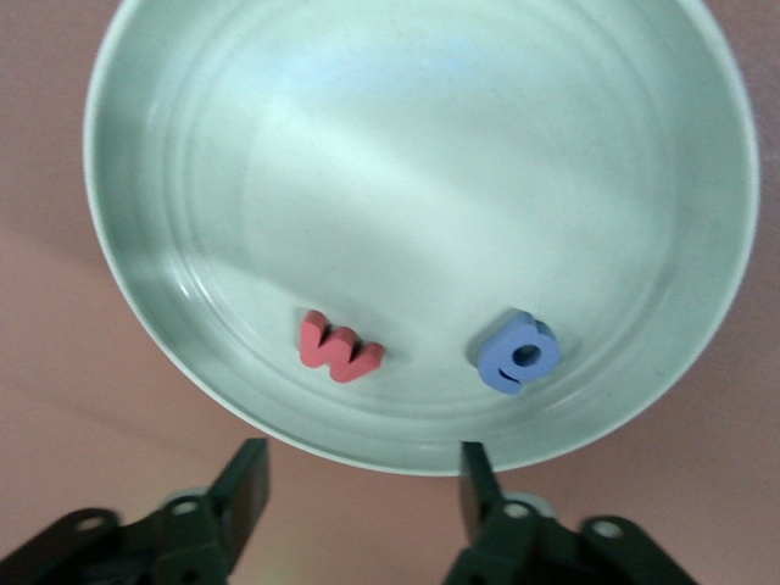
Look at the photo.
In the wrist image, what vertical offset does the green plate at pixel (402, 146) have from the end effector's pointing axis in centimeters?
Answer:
11.1 cm up
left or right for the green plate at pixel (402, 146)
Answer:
right
